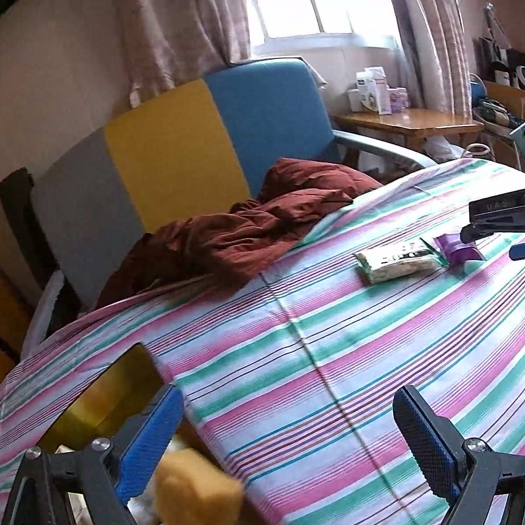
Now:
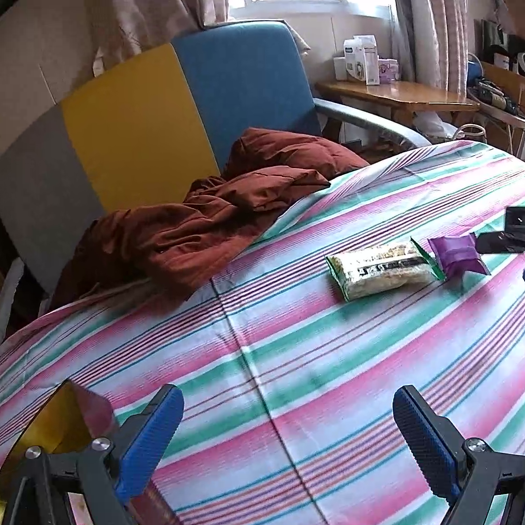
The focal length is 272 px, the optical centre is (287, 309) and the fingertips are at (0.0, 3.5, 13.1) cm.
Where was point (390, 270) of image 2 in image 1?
[404, 259]
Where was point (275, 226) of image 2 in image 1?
[311, 233]
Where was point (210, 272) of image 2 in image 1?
[262, 265]
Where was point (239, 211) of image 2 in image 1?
[282, 222]
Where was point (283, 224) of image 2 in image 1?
[317, 232]
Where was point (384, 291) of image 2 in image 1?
[400, 276]
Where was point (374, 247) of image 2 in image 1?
[391, 245]
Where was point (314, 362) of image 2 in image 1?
[349, 326]
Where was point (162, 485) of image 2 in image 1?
[219, 431]
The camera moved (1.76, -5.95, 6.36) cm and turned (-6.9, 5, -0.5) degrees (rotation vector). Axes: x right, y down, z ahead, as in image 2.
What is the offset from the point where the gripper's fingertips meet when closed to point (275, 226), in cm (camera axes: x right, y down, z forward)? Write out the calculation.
Same point in image 1: (311, 233)
Lens distortion: small
Corrected for the turn = (311, 233) rotated by (6.9, -5, 0.5) degrees = (289, 197)
Parallax in y = 197 - 226 = -29 px
Pixels from centre = 197 - 309 = -112 px
Depth = (focal length · move down - pixels from centre · move ahead) / parallax = (272 · (-5.95) - (-112) · 6.36) / (-29) = (-1618.4 - (-712.32)) / (-29) = -906.08 / (-29) = 31.2 cm
Right of the camera ≈ -1.4 cm
Down from the camera ≈ -9.9 cm
Offset = (right, down, depth) - fingertips = (-1.4, -9.9, 31.2) - (0.0, 3.5, 13.1) = (-1.4, -13.4, 18.1) cm
Between the fingers? no
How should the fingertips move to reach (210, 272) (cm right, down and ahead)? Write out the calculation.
Same point in image 1: (262, 265)
Lens distortion: small
Corrected for the turn = (262, 265) rotated by (6.9, -5, 0.5) degrees = (237, 229)
Parallax in y = 229 - 272 = -43 px
Pixels from centre = 229 - 309 = -80 px
Depth = (focal length · move down - pixels from centre · move ahead) / parallax = (272 · (-5.95) - (-80) · 6.36) / (-43) = (-1618.4 - (-508.8)) / (-43) = -1109.6 / (-43) = 25.8 cm
Right of the camera ≈ -7.6 cm
Down from the camera ≈ -3.6 cm
Offset = (right, down, depth) - fingertips = (-7.6, -3.6, 25.8) - (0.0, 3.5, 13.1) = (-7.6, -7.1, 12.7) cm
Between the fingers? no
